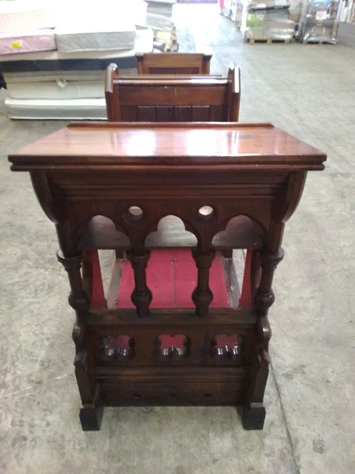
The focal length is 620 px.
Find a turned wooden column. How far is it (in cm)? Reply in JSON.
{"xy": [262, 330], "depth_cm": 180.1}
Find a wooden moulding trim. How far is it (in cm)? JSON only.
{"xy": [188, 168], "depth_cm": 150.6}
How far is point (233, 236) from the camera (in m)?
1.720
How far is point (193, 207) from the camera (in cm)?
163.6
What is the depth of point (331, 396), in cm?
209.6
